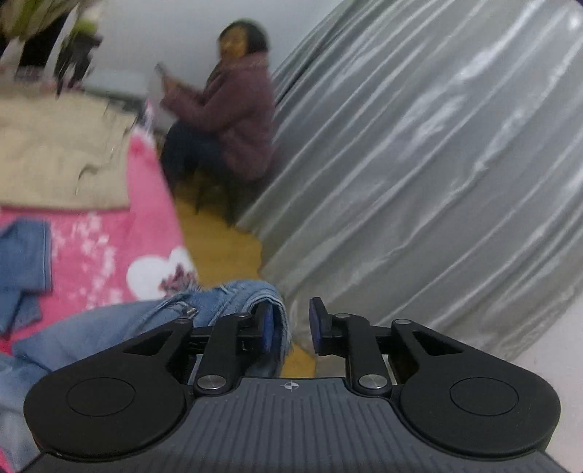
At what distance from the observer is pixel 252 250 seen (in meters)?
1.466

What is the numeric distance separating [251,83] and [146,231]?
2.752 feet

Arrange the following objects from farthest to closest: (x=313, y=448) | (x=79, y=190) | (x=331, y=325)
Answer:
1. (x=79, y=190)
2. (x=331, y=325)
3. (x=313, y=448)

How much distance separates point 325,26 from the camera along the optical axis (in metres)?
1.330

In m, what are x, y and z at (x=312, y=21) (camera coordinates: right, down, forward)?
(0.117, -1.417, 1.313)

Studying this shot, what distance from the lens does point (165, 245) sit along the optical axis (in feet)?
1.308

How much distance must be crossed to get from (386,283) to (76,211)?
105.9 centimetres

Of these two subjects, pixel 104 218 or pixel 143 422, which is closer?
pixel 143 422

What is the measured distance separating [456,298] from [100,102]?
51.52 inches

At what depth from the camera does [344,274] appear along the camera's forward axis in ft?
3.969

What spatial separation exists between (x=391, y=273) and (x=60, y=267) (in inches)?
42.01

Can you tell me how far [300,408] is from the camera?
5.4cm

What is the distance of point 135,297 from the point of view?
1.008 feet

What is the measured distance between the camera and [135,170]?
0.459 metres

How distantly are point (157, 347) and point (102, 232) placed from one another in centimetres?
34.5

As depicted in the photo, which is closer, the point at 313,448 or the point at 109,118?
the point at 313,448

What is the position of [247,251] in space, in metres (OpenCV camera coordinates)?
(-0.245, 0.048, 1.442)

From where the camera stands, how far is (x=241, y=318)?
10.1 cm

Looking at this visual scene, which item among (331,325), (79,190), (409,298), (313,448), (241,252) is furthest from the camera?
(241,252)

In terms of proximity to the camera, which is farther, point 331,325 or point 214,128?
point 214,128

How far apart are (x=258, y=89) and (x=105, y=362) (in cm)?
112.3

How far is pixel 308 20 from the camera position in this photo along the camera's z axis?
4.264ft

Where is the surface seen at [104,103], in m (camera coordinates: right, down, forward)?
(-0.502, -0.369, 0.520)
